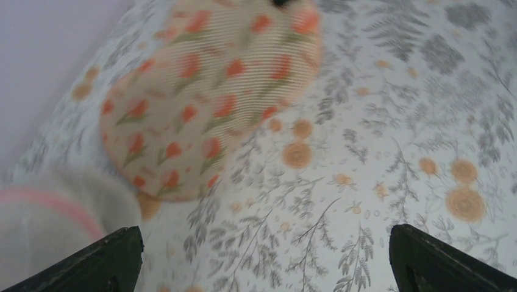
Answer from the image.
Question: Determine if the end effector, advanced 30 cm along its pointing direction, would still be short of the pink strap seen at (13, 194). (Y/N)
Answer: N

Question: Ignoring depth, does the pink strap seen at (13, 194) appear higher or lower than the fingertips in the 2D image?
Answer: higher

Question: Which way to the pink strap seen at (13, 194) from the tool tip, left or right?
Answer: left

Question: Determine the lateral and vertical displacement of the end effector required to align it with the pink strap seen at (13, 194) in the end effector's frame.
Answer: left 22.8 cm; down 7.0 cm

